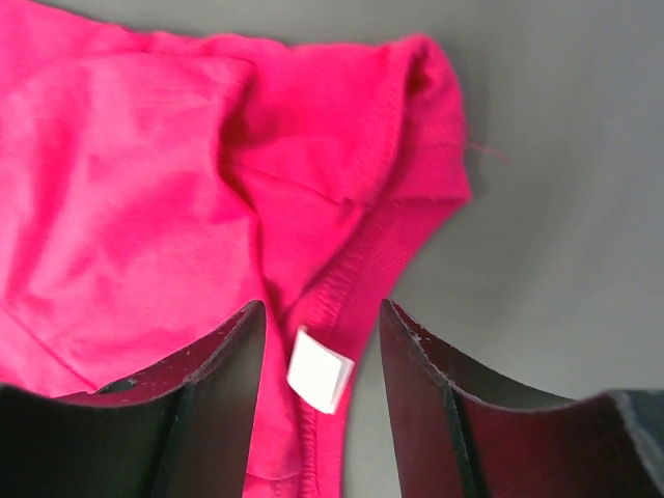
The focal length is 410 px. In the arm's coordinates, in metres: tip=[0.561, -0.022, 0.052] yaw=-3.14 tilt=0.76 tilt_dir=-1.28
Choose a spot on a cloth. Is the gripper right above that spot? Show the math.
Cloth: at (188, 178)
Going straight down, the gripper lands at: (335, 293)
Gap right in the picture ~ -0.056 m
Gap up in the picture ~ 0.046 m
Picture right, in the arm's axes = (cos(yaw), sin(yaw)) = (cos(-3.14), sin(-3.14)) = (-1.000, -0.002)
Picture up, in the arm's axes = (-sin(yaw), cos(yaw)) = (0.002, -1.000)
Move = gap right * picture right + gap up * picture up = -0.056 * (-1.000, -0.002) + 0.046 * (0.002, -1.000) = (0.056, -0.046) m
Goal = tip + move = (0.561, -0.022) + (0.056, -0.046) = (0.617, -0.068) m
Distance to move = sqrt(0.056**2 + (-0.046)**2) = 0.072 m
Lined up (within 0.02 m)? 0.072 >= 0.02, so no
